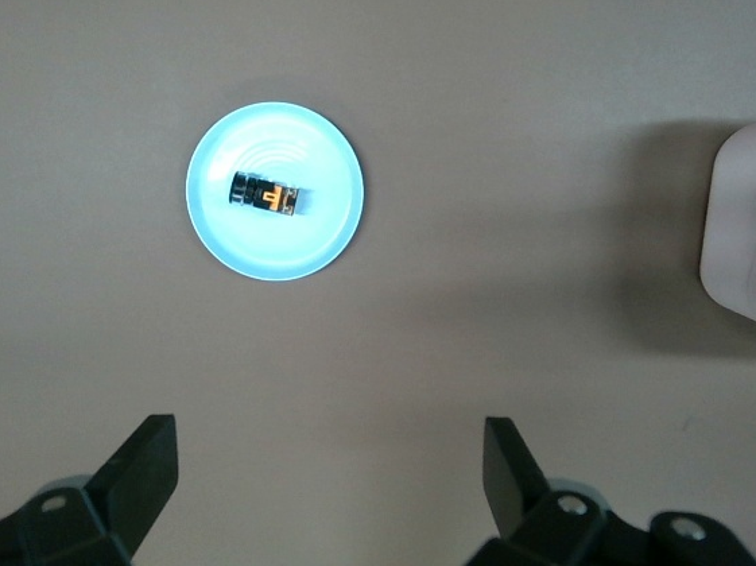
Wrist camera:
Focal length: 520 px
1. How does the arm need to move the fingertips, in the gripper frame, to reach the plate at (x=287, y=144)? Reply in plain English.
Move the gripper 69 millimeters to the left, 137 millimeters up and 397 millimeters forward.
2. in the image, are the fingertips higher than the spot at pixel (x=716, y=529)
Yes.
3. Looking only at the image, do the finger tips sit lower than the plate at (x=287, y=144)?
Yes.
